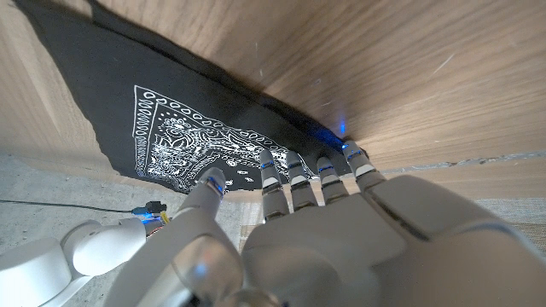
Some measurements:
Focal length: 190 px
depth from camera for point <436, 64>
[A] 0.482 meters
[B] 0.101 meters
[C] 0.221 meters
B

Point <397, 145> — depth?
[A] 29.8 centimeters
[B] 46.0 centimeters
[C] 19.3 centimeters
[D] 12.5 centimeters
C

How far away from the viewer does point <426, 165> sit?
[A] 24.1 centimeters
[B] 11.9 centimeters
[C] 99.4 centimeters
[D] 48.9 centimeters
A

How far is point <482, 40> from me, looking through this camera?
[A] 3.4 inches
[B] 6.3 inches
A

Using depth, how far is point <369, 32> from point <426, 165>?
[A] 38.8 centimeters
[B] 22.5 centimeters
B

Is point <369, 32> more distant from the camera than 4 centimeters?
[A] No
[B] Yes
B

